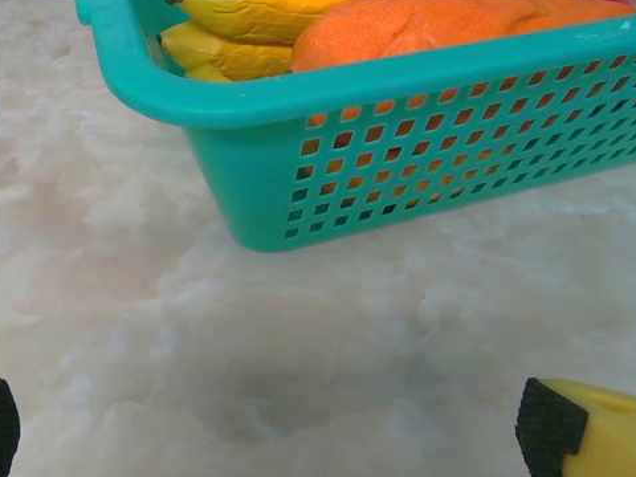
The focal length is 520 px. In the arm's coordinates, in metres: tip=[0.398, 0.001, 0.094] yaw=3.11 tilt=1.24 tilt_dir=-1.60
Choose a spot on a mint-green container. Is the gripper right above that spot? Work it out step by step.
Mint-green container: at (471, 123)
Where the gripper would land: below the picture
Error right in the picture ≈ 0.069 m
Error up in the picture ≈ 0.105 m
Picture right, in the arm's axes = (cos(yaw), sin(yaw)) = (cos(3.11), sin(3.11)) = (-1.000, 0.032)
Picture up, in the arm's axes = (-sin(yaw), cos(yaw)) = (-0.032, -1.000)
Move = error right × picture right + error up × picture up = 0.069 × (-1.000, 0.032) + 0.105 × (-0.032, -1.000) = (-0.072, -0.103) m
Target = tip + move = (0.398, 0.001) + (-0.072, -0.103) = (0.326, -0.102) m
Distance to move = √((-0.072)² + (-0.103)²) = 0.126 m
Lined up (within 0.02 m)? 0.126 ≥ 0.02, so no
